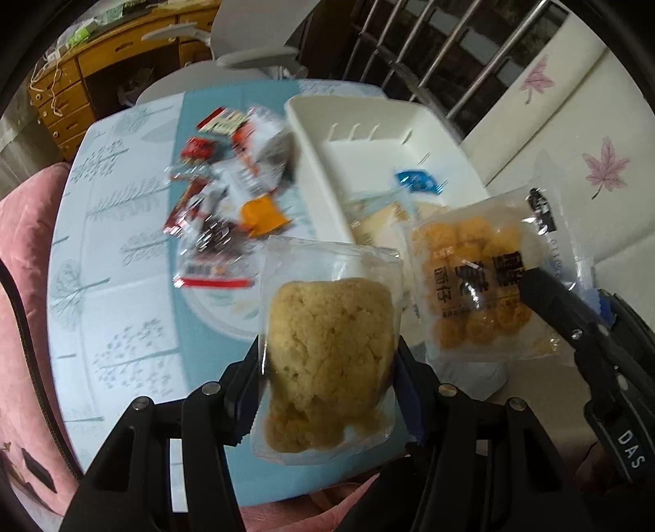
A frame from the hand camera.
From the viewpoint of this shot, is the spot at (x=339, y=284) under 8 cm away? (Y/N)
N

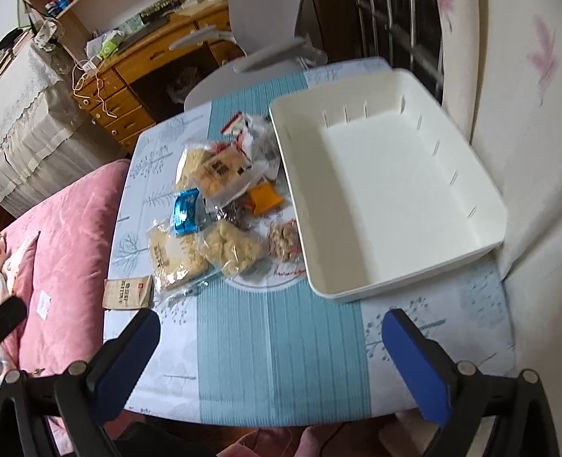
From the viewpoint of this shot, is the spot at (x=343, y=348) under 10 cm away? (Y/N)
N

